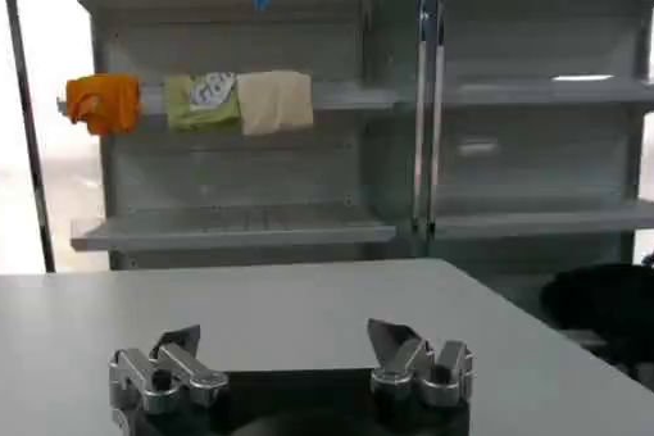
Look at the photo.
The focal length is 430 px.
Looking at the picture, what's the actual width of the cloth seen at [273, 92] (inches)?
7.4 inches.

At what distance from the camera does the cloth seen at [273, 92] appear (inches)?
43.6 inches.

